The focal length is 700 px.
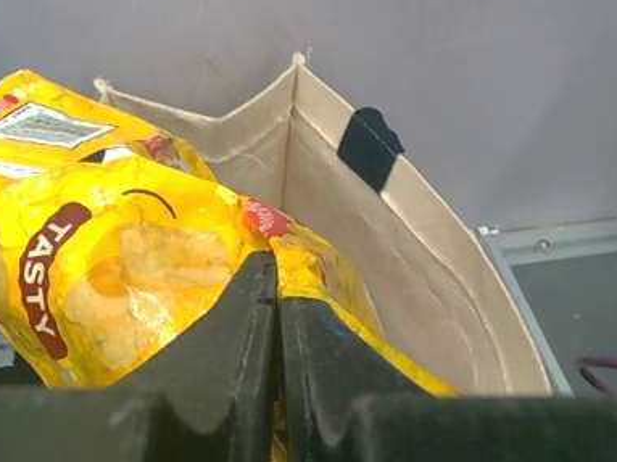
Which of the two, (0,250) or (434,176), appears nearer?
(0,250)

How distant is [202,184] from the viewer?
0.575 ft

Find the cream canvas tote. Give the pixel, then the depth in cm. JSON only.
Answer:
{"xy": [424, 247], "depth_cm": 34.8}

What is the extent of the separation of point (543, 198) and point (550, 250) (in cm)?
5.3

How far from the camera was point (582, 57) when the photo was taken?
50.6cm

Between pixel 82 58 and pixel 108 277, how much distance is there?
288 mm

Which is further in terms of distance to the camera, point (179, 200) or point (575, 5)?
point (575, 5)

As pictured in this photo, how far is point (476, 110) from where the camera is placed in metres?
0.523

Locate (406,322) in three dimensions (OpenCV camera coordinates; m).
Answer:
(0.053, 0.049, 0.379)

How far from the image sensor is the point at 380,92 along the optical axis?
19.09 inches

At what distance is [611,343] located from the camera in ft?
1.956

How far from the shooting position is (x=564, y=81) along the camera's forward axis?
521 mm

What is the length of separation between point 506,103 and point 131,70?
27.9 cm

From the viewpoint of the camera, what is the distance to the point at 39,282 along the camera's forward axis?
163 mm

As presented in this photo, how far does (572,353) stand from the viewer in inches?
23.10

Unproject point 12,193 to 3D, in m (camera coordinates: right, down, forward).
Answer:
(-0.077, -0.010, 0.178)

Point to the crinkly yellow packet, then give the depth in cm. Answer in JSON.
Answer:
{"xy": [86, 247], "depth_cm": 16.1}

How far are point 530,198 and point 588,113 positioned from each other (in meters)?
0.099

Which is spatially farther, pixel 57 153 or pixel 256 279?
pixel 57 153
